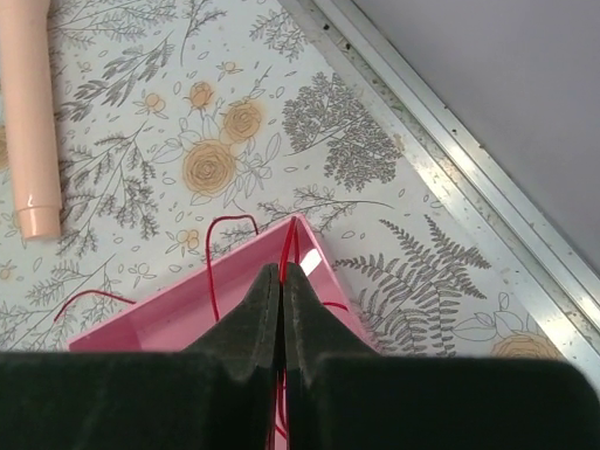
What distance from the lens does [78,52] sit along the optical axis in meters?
0.357

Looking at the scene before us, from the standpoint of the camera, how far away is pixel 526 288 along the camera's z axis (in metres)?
0.289

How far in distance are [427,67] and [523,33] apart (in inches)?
3.99

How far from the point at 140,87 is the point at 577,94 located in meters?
0.284

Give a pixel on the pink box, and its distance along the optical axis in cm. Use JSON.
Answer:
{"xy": [171, 323], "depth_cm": 30.5}

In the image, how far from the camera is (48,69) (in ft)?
1.123

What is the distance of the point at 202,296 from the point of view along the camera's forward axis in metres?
0.292

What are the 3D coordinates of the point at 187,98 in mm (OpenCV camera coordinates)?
(-83, -93, 334)

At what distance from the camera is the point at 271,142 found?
318 millimetres

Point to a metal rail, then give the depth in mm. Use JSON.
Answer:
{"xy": [474, 177], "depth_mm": 306}

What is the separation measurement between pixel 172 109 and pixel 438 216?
7.98 inches

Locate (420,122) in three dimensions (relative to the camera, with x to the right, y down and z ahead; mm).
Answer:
(82, -70, 313)

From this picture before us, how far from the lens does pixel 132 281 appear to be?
32.3cm

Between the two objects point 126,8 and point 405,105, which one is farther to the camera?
point 126,8

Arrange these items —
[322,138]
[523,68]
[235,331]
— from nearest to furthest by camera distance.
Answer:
[235,331]
[523,68]
[322,138]

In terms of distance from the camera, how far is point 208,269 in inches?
9.44

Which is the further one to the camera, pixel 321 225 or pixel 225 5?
pixel 225 5

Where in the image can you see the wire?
(208, 263)

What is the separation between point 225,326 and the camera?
0.092 m

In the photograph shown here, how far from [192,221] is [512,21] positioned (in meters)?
0.224
